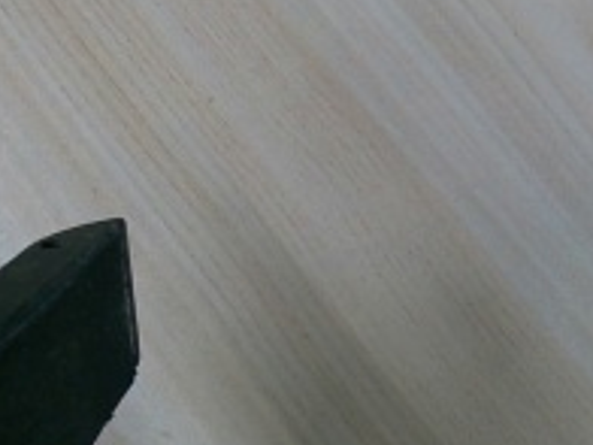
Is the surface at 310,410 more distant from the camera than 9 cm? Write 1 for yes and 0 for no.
1
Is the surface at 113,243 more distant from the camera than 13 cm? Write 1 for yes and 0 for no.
0
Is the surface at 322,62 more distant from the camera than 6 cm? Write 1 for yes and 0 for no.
1
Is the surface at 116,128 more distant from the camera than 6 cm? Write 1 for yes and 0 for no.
1
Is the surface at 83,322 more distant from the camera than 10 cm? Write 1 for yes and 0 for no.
0
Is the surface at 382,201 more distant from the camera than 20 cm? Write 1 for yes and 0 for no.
0
